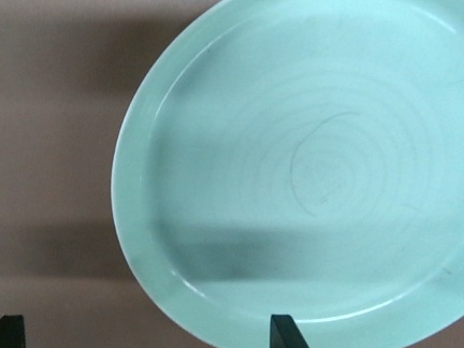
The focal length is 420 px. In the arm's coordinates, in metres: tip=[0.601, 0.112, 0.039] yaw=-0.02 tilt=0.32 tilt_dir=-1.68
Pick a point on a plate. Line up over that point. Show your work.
Plate: at (313, 159)
Spot straight below the gripper: (152, 283)
Error right in the image ≈ 0.072 m
Error up in the image ≈ 0.052 m
Image right, in the arm's axes = (cos(yaw), sin(yaw)) = (cos(-0.02), sin(-0.02)) = (1.000, -0.020)
Image up, in the arm's axes = (-sin(yaw), cos(yaw)) = (0.020, 1.000)
Move = error right × image right + error up × image up = 0.072 × (1.000, -0.020) + 0.052 × (0.020, 1.000) = (0.073, 0.051) m
New position = tip + move = (0.601, 0.112) + (0.073, 0.051) = (0.674, 0.163) m
Length of the move = √(0.073² + 0.051²) = 0.089 m
Already lined up (within 0.02 m)? 0.089 ≥ 0.02, so no
